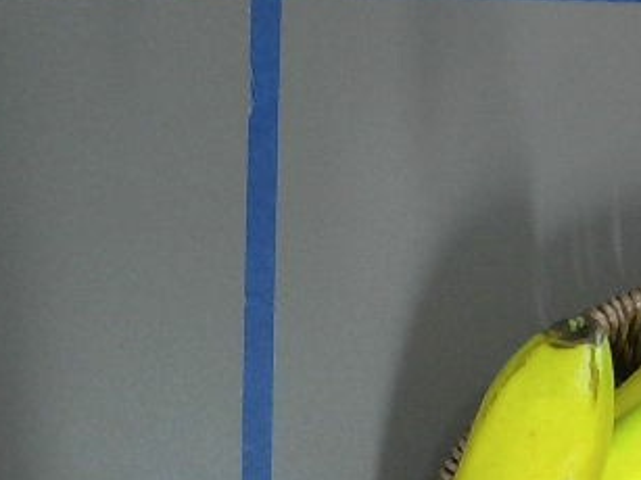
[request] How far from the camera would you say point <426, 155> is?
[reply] 0.326 meters
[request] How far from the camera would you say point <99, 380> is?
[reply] 0.318 meters
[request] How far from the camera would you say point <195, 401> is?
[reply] 0.323 meters
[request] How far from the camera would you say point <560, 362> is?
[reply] 0.263 meters
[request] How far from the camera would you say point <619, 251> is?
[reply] 0.339 meters
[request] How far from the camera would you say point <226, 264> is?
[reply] 0.320 meters
